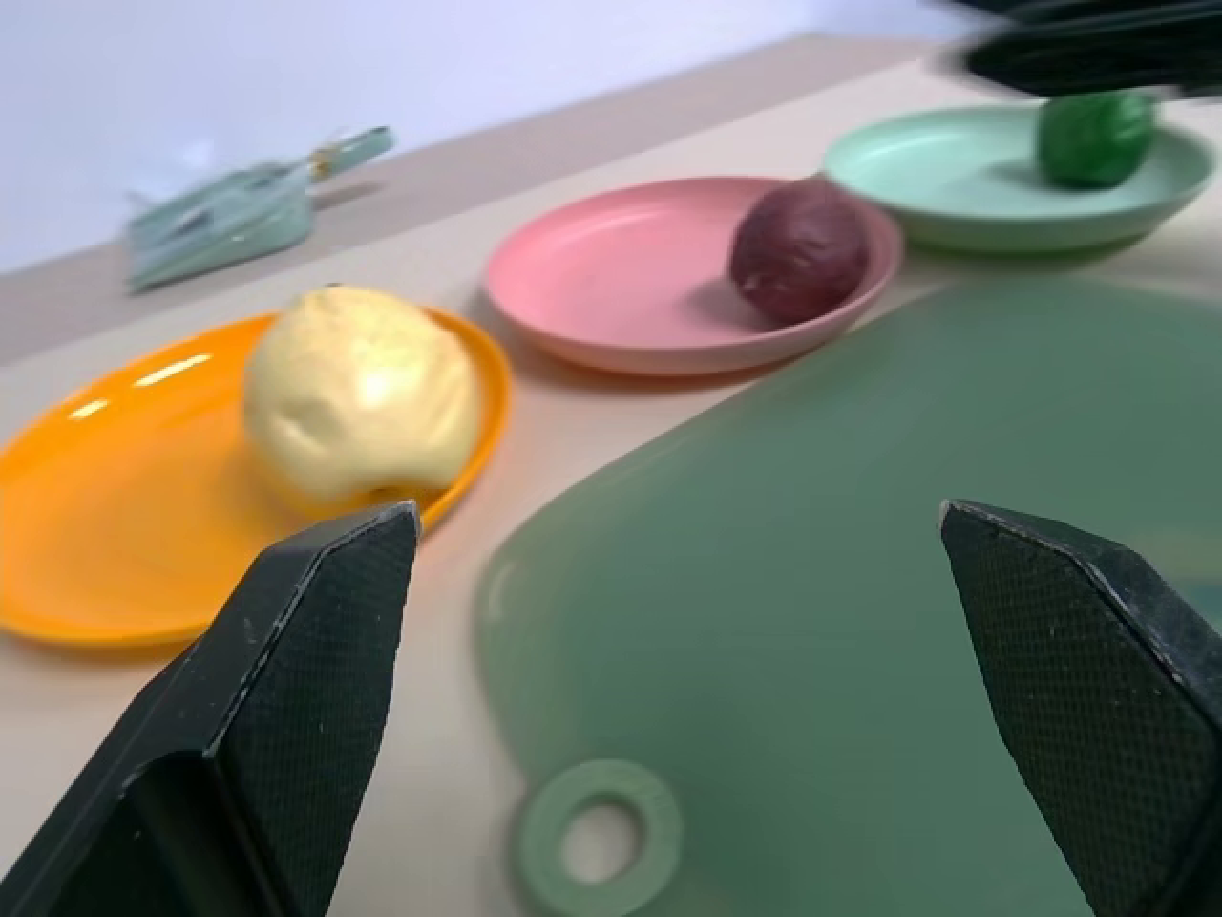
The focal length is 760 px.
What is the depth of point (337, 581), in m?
0.075
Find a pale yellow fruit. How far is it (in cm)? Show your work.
Location: (363, 402)
Endpoints: (244, 406), (476, 375)
Span in the image = sqrt((476 - 244)^2 + (406 - 375)^2) = 234 px
Real span: about 7.3 cm
Distance = focal length * real span / span in the image = 760 * 7.3 / 234 = 23.7 cm
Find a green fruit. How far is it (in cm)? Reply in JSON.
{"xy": [1096, 138], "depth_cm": 38.6}
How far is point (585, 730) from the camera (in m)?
0.186
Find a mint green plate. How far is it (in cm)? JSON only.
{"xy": [951, 170], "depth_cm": 45.0}
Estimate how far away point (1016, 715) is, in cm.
8.4
